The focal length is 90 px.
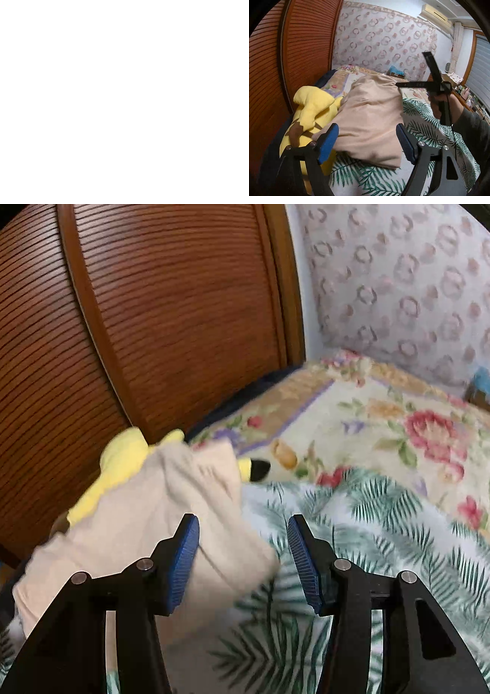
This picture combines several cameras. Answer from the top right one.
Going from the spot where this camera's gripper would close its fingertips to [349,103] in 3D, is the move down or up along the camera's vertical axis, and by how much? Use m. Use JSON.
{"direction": "up", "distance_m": 0.032}

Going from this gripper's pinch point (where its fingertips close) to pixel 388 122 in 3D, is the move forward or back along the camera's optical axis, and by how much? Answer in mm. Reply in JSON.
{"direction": "forward", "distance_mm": 56}

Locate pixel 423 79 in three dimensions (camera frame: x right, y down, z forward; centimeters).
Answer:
(132.9, -52.5, 186.9)

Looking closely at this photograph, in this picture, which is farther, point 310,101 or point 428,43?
point 428,43

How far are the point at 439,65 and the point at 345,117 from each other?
243.7 cm

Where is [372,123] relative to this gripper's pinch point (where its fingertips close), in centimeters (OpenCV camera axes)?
(0.9, 0.5, 3.9)

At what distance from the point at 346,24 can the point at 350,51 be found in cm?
58.9

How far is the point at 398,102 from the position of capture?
235 millimetres

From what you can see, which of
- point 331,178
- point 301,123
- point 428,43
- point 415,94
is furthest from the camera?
point 428,43

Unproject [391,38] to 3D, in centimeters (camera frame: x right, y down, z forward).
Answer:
(46.5, -125.2, 148.5)

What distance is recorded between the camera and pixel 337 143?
0.441 ft

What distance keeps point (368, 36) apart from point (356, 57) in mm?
515

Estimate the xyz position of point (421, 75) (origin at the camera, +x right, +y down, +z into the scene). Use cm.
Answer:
(122.0, -60.0, 179.9)

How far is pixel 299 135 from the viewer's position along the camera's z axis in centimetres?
19.2

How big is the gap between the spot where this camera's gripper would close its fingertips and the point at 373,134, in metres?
0.033

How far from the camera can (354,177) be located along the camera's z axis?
11.2cm

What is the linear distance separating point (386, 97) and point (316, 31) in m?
0.749

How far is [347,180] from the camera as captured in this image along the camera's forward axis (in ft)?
0.345

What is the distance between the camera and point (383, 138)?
0.155 metres

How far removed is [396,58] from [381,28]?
0.710 meters

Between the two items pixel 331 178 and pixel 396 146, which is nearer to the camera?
pixel 331 178

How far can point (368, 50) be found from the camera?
1675 millimetres

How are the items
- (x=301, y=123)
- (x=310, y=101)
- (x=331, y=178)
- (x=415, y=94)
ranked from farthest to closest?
(x=415, y=94), (x=310, y=101), (x=301, y=123), (x=331, y=178)

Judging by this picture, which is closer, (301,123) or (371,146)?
(371,146)

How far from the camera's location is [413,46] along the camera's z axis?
4.931ft

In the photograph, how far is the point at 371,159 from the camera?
13.0cm

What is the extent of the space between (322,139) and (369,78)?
24.7cm
